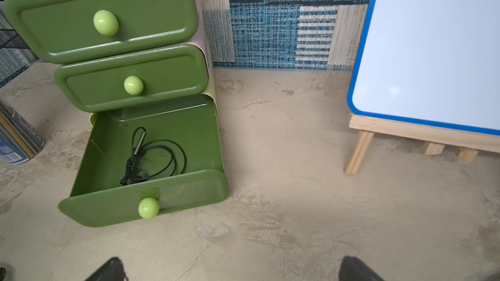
Question: Which side edge of the image is the round green knob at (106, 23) close to, right or left?
Answer: left

Question: To slide the drawer at (168, 71) to the nearest side edge of the photo, which way should it move, left or right?
Answer: left

Question: After turning this image 90 degrees to the left, is the round green knob in the bottom or top half?
Answer: bottom

